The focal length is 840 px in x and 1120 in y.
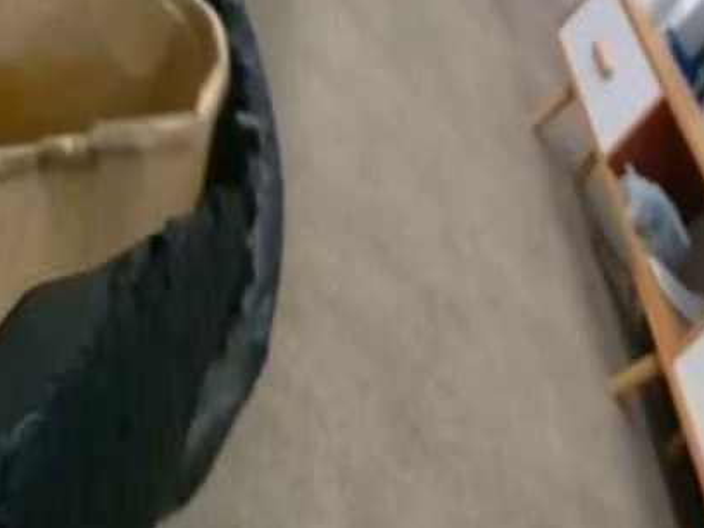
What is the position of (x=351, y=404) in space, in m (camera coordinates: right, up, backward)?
(0.004, -0.129, -1.056)

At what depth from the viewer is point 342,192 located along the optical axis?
1.31 meters

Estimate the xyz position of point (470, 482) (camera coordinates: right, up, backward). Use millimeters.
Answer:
(166, -226, -1163)

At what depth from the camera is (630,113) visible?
193.8cm

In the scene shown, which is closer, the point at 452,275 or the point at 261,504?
the point at 261,504

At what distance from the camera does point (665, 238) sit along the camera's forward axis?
181.8 cm

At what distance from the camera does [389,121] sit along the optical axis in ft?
5.16

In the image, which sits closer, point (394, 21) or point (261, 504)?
point (261, 504)

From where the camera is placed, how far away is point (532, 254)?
5.906 feet

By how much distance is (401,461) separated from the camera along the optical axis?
1.07 meters

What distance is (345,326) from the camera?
1.13 metres

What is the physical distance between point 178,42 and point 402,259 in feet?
3.56

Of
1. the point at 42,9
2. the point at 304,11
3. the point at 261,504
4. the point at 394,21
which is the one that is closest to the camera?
the point at 42,9

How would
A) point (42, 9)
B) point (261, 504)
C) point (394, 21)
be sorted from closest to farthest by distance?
point (42, 9), point (261, 504), point (394, 21)

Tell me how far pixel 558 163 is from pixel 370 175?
1047 mm

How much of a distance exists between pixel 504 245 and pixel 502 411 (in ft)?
1.37

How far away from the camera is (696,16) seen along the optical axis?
374.5 cm

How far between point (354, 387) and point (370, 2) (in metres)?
0.91

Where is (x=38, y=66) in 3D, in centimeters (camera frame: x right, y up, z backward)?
(-9.1, 4.5, -27.2)

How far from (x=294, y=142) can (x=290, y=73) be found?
0.14 metres

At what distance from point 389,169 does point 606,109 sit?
31.38 inches

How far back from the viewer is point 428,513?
1.06 m

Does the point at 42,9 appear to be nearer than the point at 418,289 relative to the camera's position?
Yes
